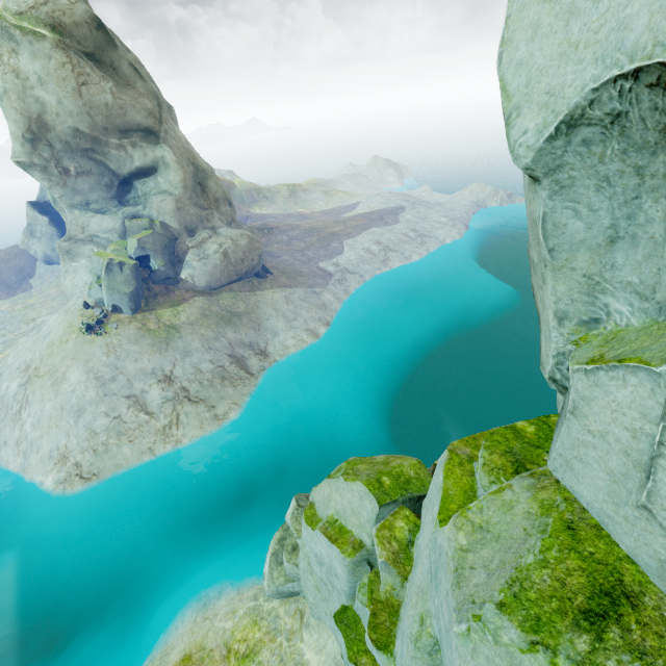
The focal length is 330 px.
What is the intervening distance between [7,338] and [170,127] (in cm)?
2690

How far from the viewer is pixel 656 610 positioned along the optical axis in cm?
231

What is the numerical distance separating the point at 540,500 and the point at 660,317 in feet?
6.34

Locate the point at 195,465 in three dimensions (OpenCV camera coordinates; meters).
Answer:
(-9.47, 9.11, 22.88)

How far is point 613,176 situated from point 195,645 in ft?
64.8

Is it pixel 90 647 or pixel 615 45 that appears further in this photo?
pixel 90 647

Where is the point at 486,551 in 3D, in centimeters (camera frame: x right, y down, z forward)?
(153, 217, 332)

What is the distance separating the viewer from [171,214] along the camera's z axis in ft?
100

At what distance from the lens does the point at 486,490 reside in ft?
14.3

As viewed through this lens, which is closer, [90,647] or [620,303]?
[620,303]

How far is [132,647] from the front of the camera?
1525 cm

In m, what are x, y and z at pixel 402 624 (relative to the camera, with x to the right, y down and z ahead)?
(1.15, 4.86, 5.54)

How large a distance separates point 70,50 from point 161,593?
40.0 meters

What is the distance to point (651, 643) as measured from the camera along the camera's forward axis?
87.2 inches

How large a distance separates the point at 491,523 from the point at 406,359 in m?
29.9

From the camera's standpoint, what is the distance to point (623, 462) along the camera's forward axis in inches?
92.8

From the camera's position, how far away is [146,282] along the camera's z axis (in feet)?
94.2

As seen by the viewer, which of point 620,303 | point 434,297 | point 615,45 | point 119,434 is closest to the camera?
point 615,45

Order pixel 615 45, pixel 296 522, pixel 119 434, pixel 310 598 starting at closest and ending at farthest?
pixel 615 45 → pixel 310 598 → pixel 296 522 → pixel 119 434

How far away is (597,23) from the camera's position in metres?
1.79

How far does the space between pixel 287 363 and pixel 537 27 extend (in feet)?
93.5

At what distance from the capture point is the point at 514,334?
39719 millimetres

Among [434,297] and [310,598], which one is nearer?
[310,598]
